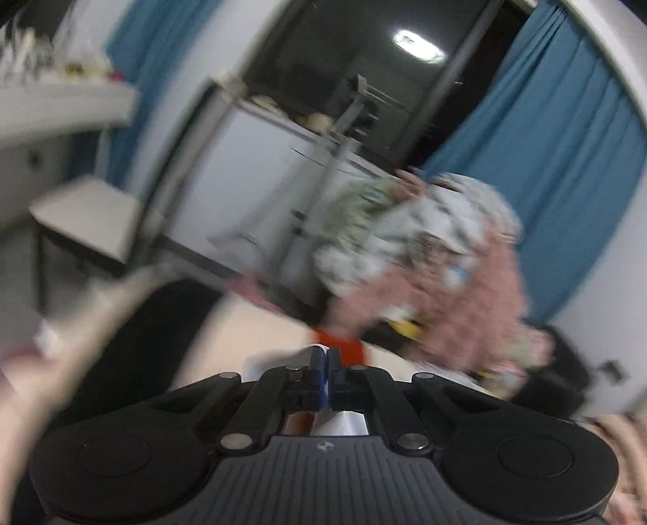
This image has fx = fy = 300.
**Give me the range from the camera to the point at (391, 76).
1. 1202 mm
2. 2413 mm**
1.

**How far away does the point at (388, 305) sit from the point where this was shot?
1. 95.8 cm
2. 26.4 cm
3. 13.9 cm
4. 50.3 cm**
1.

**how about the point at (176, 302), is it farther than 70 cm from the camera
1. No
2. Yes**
1.

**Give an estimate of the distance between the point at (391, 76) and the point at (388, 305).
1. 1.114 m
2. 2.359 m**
1.

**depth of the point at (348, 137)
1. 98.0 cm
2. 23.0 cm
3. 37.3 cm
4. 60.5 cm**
1.

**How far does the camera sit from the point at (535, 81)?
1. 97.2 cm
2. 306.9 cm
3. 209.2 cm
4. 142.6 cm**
1.

